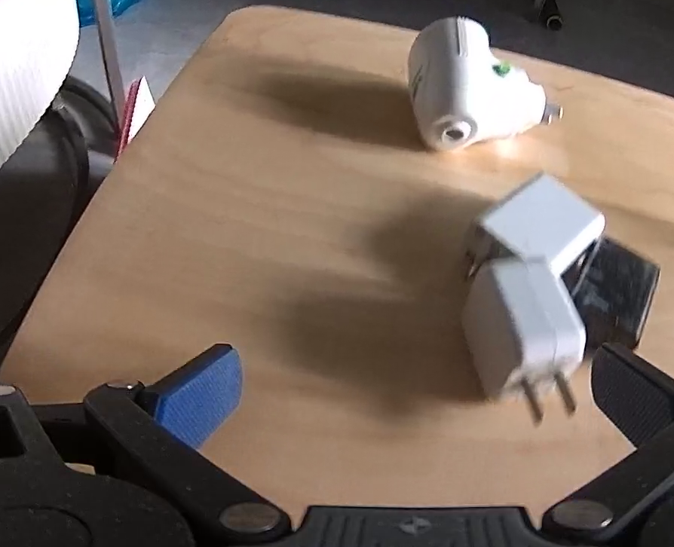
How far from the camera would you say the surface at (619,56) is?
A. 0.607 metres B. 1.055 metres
B
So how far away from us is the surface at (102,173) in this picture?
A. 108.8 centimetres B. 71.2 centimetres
B
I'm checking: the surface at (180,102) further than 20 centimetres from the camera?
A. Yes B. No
A
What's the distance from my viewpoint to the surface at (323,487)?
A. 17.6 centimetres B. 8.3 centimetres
A
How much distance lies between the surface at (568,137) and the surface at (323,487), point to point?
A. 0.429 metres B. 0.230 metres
B
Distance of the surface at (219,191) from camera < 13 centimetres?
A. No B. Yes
A
